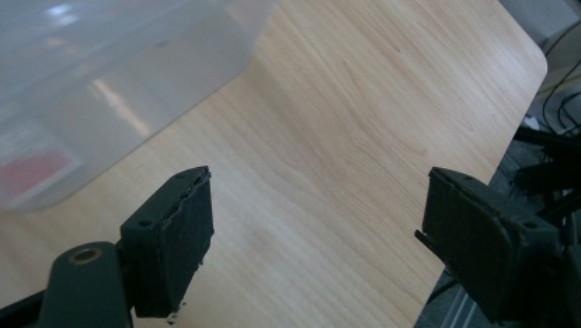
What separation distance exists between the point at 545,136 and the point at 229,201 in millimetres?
1265

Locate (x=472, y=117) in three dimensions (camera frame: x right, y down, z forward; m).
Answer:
(0.166, -0.043, 0.276)

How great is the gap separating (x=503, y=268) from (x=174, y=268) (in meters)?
0.076

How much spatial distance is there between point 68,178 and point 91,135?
0.085ft

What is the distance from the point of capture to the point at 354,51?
0.249m

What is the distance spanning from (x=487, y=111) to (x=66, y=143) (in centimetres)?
33.2

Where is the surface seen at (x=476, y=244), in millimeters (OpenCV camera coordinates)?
(47, 20, 76)

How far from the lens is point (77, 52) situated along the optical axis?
17.6 centimetres

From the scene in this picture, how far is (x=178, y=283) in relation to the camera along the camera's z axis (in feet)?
0.247

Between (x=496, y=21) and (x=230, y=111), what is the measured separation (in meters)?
0.320

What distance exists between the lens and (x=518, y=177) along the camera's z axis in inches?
47.90

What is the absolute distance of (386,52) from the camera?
0.857 ft

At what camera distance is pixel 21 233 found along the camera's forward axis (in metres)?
0.145

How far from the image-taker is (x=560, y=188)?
1109mm

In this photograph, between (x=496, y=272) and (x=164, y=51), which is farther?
(x=164, y=51)

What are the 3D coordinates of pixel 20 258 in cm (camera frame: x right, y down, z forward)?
(-12.6, 4.4, 14.2)

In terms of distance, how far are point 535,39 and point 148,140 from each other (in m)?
1.928

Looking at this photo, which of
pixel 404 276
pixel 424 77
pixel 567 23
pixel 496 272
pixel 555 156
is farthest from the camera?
pixel 567 23

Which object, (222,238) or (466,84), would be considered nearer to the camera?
(222,238)

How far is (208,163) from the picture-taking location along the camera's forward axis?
184mm

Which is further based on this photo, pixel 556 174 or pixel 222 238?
pixel 556 174

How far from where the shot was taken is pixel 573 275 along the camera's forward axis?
5.7 cm

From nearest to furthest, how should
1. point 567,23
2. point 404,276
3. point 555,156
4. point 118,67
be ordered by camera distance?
point 118,67 < point 404,276 < point 555,156 < point 567,23
